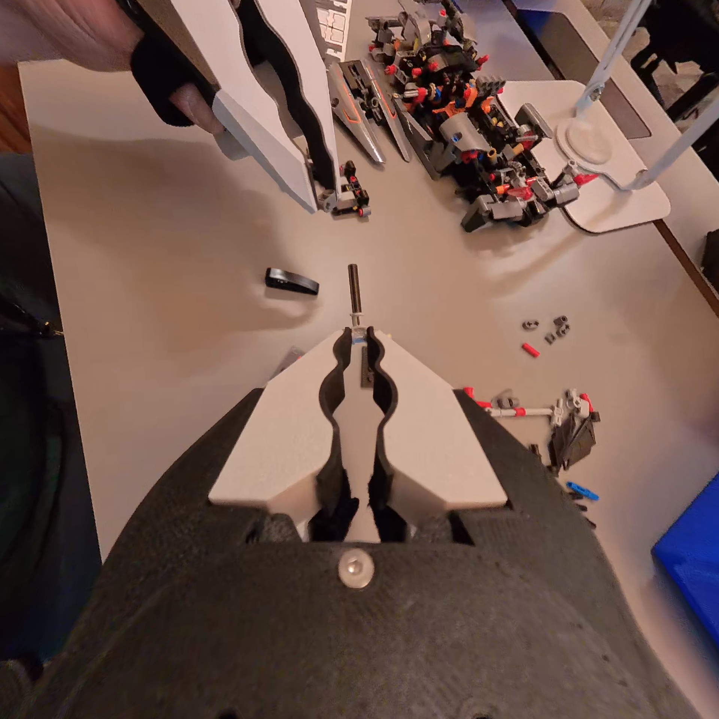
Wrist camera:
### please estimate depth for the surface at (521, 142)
298mm or so.

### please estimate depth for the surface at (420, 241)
277mm or so.

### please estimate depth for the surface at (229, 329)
215mm or so.

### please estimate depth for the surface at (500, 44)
405mm or so.

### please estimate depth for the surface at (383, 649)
41mm or so.

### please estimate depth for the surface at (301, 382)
97mm or so.

